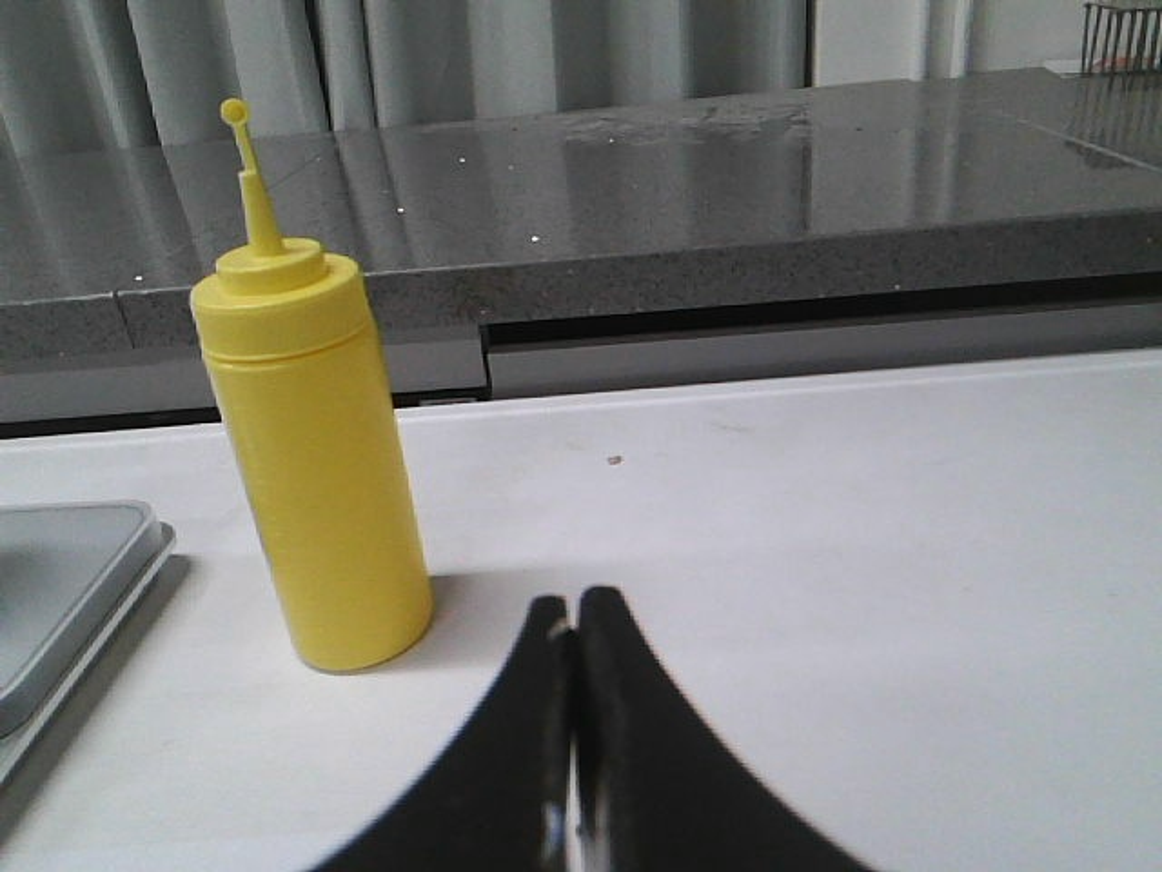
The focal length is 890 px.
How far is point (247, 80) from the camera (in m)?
1.043
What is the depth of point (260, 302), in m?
0.302
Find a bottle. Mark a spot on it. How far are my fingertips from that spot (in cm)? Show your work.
Where the fingertips would meet: at (593, 657), depth ≈ 11.7 cm
Bottle: at (293, 355), depth ≈ 30.8 cm
Forward = object depth - fingertip depth = 30.8 - 11.7 = 19.1 cm
Right of the fingertips ≈ -10.2 cm
Down from the fingertips ≈ -5.3 cm
Straight-line distance = √(forward² + right² + down²) = √(19.1² + (-10.2)² + (-5.3)²) = 22.3 cm
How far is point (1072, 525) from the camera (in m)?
0.414
